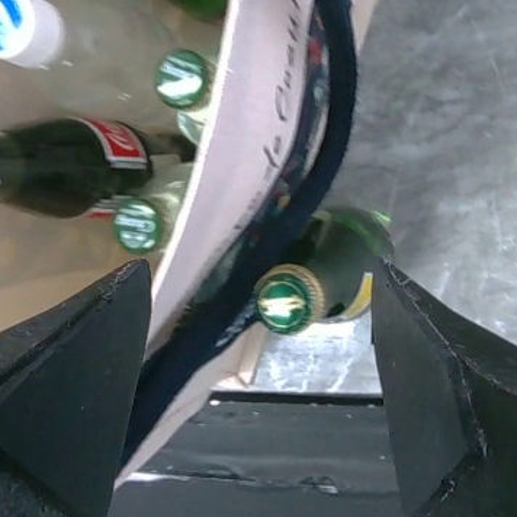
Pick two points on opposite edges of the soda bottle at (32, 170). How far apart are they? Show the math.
Real span ≈ 4.3 cm
Edge pixels: (32, 124), (32, 212)
Apparent span = 212 - 124 = 88 px
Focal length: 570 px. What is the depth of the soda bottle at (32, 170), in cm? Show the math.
Depth = focal length · real span / apparent span = 570 · 4.3 / 88 = 27.9 cm
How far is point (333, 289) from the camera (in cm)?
26.1
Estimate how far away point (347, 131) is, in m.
0.30
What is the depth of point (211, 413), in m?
0.45
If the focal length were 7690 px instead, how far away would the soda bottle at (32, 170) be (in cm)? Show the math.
Depth = focal length · real span / apparent span = 7690 · 4.3 / 88 = 375.8 cm
